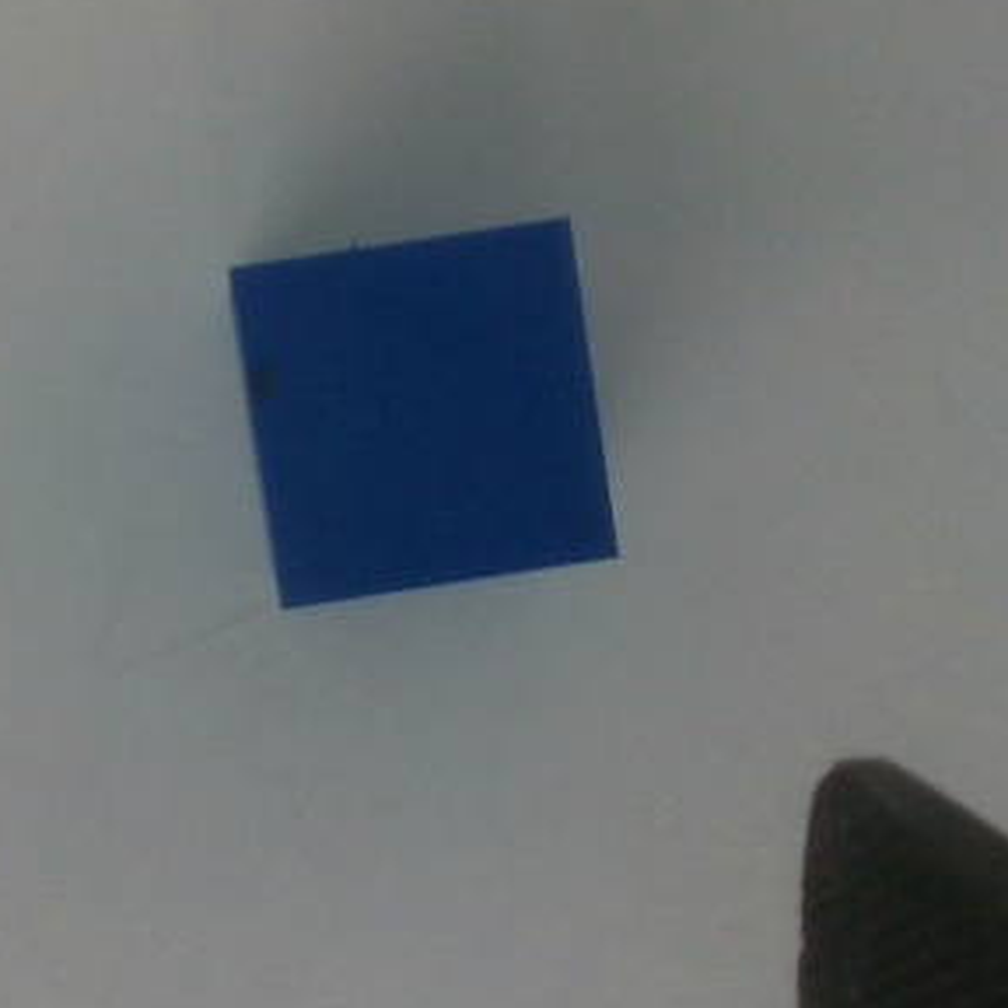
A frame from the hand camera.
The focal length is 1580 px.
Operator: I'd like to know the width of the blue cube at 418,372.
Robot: Something like 1.9 inches.
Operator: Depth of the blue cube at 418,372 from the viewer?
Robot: Somewhere near 8.9 inches.
